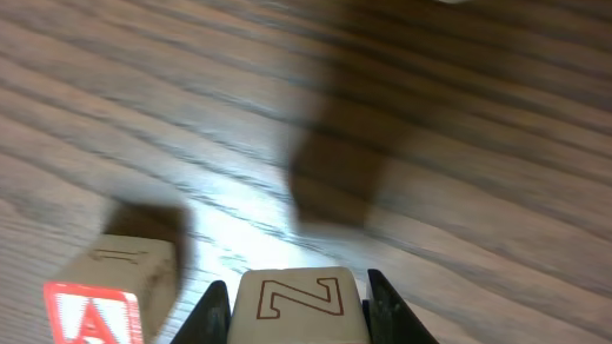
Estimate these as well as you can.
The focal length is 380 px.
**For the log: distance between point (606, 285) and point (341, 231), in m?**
The distance is about 0.088 m.

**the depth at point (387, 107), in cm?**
It's 11.7 cm away.

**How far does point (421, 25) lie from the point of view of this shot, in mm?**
Close to 109 mm.

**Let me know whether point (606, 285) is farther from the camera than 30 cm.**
Nope

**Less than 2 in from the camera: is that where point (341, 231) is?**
Nope

